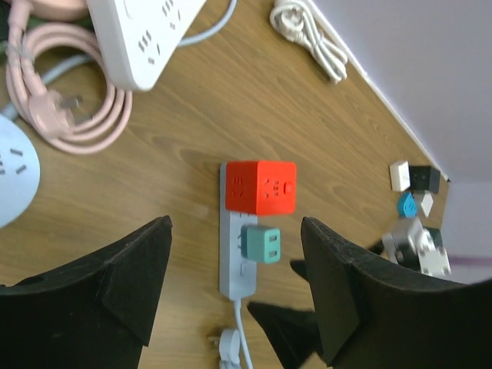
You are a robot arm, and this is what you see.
> open gripper how much for the orange cube adapter?
A) 13.6 inches
B) 6.6 inches
C) 1.5 inches
D) 3.2 inches
D)
> Compute the depth of the teal plug located at column 260, row 241 in camera coordinates.
A) 13.7 inches
B) 9.7 inches
C) 19.3 inches
A)
